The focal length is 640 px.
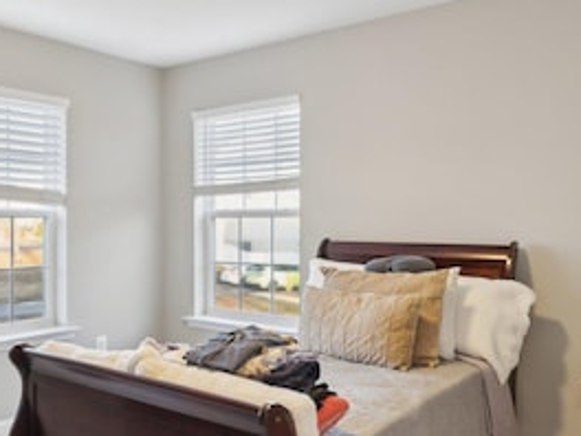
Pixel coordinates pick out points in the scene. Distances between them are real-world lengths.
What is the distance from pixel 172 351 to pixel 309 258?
1565 mm

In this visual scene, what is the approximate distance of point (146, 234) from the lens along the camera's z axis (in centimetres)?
471

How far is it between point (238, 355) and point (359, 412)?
0.45 metres

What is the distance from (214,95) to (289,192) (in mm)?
923

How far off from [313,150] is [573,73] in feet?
4.86

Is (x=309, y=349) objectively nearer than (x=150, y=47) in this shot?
Yes

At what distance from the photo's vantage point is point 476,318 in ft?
10.4

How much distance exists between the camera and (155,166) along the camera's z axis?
479cm

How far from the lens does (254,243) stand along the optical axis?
14.7ft

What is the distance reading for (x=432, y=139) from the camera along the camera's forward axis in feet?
12.2

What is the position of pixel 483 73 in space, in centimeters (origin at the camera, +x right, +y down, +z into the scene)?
(99, -77, 354)

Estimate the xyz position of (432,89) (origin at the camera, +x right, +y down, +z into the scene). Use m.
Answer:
(0.76, -0.72, 3.70)

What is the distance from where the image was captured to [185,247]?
15.5 ft

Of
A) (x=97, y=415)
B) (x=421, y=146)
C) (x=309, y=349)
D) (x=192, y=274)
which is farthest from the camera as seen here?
(x=192, y=274)

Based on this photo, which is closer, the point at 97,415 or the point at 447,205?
the point at 97,415

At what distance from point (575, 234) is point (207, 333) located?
2.46 m

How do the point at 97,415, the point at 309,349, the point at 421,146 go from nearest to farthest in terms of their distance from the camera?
the point at 97,415
the point at 309,349
the point at 421,146

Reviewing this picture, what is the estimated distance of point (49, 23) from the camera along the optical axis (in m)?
3.62

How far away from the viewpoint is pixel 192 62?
4673 mm

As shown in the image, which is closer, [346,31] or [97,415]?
[97,415]

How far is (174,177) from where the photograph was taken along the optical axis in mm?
4785

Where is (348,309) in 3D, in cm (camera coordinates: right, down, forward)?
(25, 43, 306)

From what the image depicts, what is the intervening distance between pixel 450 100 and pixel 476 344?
134 cm
